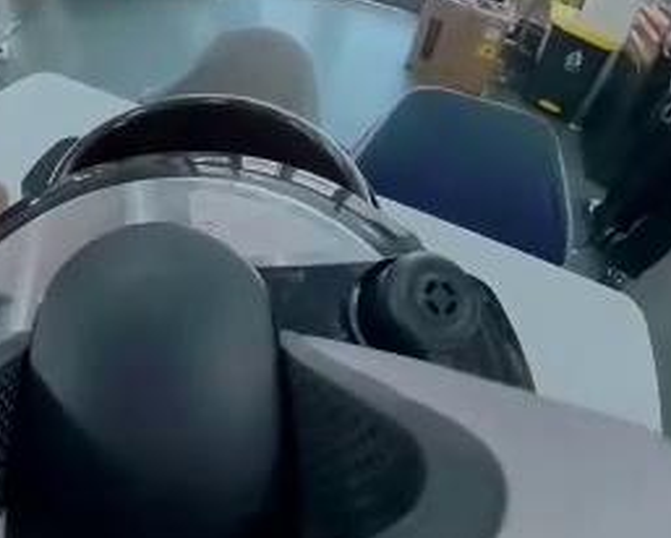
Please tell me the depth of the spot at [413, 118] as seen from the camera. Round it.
0.8 metres

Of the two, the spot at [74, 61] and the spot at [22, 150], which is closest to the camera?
The spot at [22, 150]

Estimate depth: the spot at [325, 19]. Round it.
3.1 metres

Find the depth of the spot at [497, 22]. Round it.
2.3 metres

